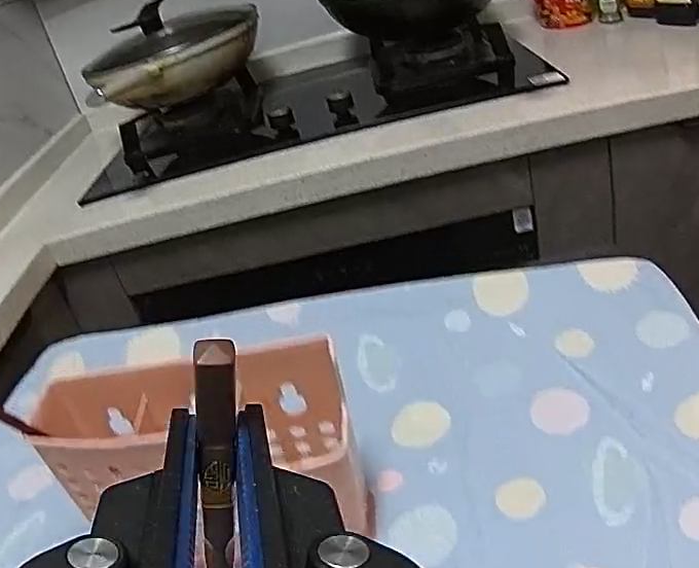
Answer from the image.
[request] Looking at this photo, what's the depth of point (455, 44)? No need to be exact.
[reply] 996 mm
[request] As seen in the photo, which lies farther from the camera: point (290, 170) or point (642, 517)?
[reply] Point (290, 170)
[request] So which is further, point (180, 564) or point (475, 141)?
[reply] Point (475, 141)
